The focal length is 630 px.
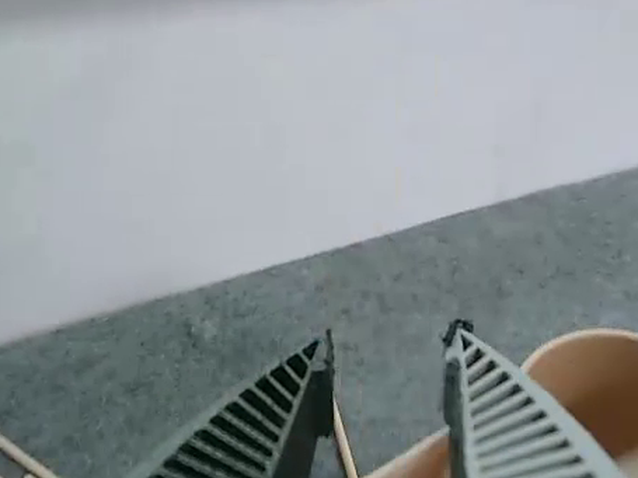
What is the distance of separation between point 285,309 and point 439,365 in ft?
0.382

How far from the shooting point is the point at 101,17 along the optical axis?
0.329 m

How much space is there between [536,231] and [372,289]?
16.0cm

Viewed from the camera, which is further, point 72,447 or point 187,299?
point 187,299

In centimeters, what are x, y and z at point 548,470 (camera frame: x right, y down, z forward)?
(3.2, 3.2, 8.6)

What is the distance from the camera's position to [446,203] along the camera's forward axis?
530 mm

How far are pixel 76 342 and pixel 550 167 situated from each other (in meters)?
0.410

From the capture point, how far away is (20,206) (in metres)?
0.377

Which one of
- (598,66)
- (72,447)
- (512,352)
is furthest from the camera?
(598,66)

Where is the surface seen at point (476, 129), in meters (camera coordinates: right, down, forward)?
(0.122, -0.085, 0.488)

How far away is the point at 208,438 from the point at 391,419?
0.988 ft

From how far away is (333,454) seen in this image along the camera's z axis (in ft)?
1.203

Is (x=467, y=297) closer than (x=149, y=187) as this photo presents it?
No

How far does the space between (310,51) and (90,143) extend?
0.458ft

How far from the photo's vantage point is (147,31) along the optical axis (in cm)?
34.3

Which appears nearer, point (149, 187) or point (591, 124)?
point (149, 187)

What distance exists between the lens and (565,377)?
0.210 m

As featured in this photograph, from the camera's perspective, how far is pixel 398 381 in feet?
1.337

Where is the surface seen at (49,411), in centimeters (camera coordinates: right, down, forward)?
(-16.4, 10.5, 39.4)

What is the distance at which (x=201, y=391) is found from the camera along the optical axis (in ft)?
1.324

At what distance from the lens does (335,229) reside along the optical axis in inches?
19.49

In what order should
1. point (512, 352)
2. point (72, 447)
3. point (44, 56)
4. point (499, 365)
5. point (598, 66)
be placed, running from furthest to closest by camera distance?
point (598, 66), point (512, 352), point (72, 447), point (44, 56), point (499, 365)

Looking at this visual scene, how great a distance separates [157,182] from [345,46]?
0.475ft
